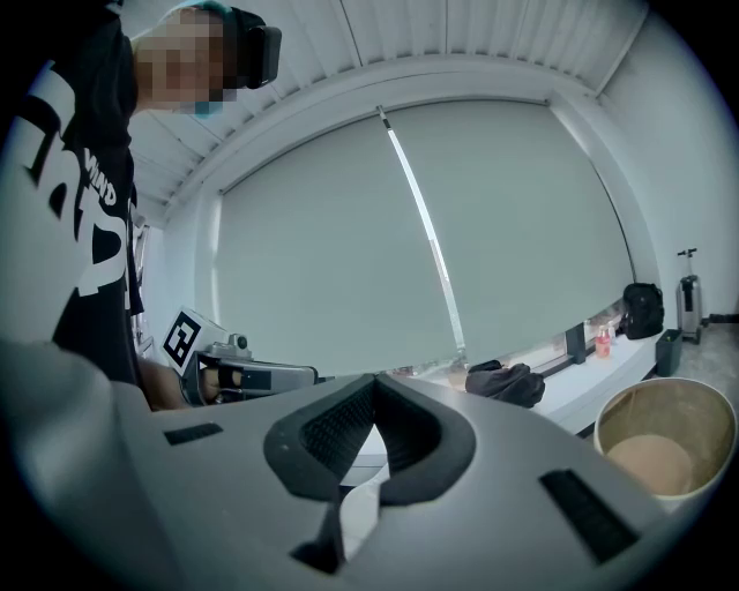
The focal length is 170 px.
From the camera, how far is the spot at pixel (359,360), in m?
Roughly 0.921 metres.

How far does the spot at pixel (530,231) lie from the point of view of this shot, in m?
Roughly 0.771 metres.

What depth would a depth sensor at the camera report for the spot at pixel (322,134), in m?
Roughly 1.059 metres.

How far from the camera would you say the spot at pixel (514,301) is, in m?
Roughly 0.775 metres.

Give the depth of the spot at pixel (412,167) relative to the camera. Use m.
Roughly 0.916 metres.

